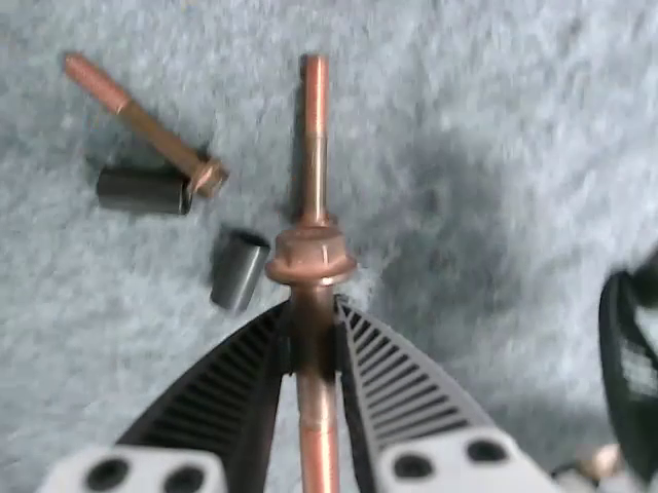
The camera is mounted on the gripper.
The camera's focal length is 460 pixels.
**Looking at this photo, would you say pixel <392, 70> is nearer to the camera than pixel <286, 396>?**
yes

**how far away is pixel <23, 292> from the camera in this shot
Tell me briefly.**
The camera is 225mm from pixel <23, 292>.

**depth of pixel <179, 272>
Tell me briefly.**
The camera is 217mm from pixel <179, 272>.

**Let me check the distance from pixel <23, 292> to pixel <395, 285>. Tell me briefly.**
Just about 179mm.

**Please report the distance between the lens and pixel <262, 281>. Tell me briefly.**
215mm from the camera.

